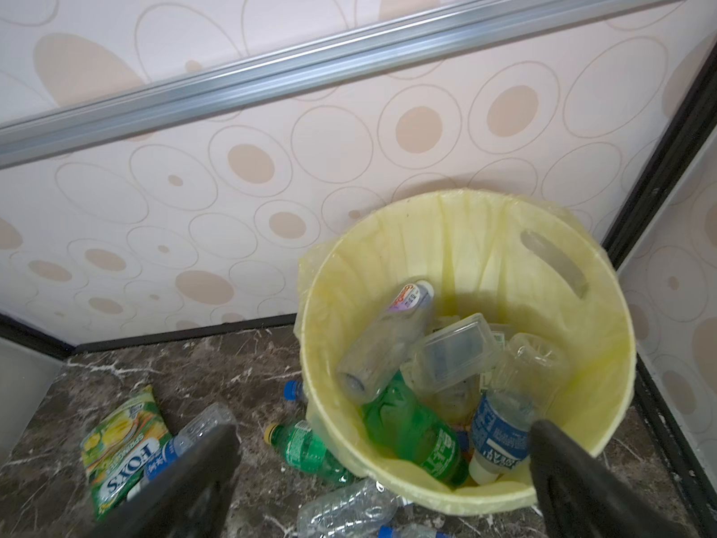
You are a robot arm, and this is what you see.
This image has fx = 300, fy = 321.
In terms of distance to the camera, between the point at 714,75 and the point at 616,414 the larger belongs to the point at 714,75.
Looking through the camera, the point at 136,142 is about 394 mm away.
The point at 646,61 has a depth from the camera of 294 mm.
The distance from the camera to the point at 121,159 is 412 mm.
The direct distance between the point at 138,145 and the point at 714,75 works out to 652 mm.
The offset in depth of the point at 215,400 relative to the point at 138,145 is 194 mm.
